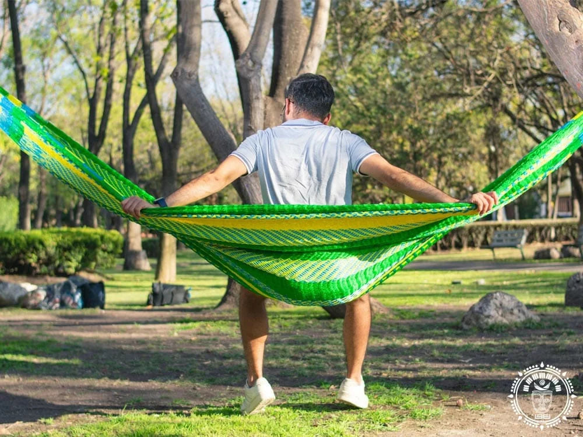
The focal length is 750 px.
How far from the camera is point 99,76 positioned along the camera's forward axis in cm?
2136

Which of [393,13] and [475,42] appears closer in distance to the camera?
[393,13]

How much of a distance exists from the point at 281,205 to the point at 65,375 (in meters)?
3.11

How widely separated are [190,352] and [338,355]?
1.43 meters

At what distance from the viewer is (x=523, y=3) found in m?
4.26

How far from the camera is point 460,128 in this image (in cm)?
2733

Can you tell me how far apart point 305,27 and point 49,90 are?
24.8 meters

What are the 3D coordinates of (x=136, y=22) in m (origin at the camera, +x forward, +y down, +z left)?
(20.16, -5.26, 4.17)

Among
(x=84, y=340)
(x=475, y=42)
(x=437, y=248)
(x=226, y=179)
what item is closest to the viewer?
(x=226, y=179)

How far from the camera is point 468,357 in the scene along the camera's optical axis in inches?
242

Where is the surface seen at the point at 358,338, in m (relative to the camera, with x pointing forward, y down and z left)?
(4.21, 0.67, -0.37)

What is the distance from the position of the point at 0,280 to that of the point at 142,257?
714cm

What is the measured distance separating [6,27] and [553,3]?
62.9ft

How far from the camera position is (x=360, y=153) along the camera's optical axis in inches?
153

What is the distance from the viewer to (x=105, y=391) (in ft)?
17.3

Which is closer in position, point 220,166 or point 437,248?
point 220,166

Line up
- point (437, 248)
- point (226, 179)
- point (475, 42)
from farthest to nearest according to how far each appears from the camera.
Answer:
point (437, 248)
point (475, 42)
point (226, 179)

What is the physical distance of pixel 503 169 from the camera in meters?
34.7

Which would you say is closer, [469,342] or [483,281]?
[469,342]

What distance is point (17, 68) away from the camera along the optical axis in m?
16.8

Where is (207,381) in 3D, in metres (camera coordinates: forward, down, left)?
(5.52, 1.20, 0.62)

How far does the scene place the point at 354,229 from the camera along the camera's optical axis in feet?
12.4

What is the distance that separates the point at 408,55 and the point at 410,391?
62.5 ft
